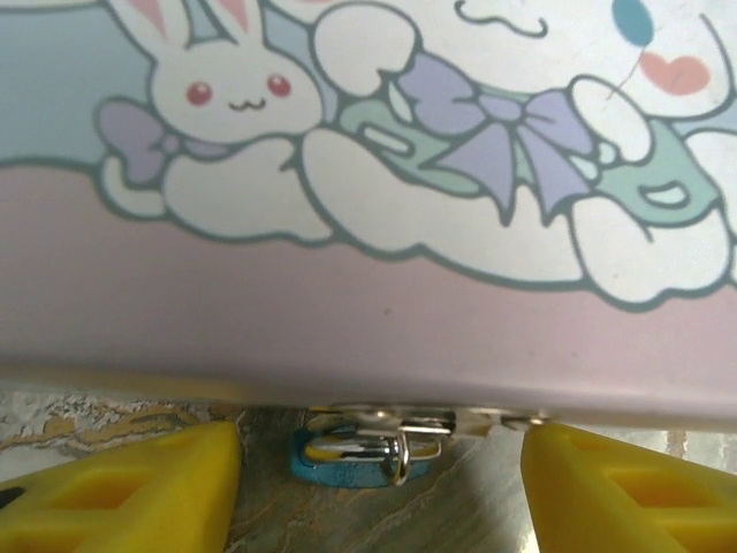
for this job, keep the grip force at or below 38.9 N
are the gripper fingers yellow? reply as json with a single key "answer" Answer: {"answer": "yes"}
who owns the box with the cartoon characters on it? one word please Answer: unknown
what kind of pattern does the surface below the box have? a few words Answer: marble-like veins
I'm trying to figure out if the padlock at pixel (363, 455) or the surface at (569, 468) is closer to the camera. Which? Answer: The surface at (569, 468).
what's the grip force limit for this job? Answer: the grip force limit is 38.9 N.
